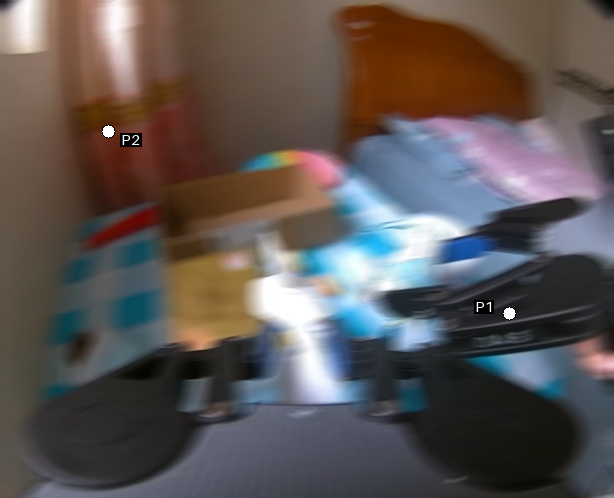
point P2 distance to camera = 46.5 cm
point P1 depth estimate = 10.1 cm
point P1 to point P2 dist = 69.5 cm
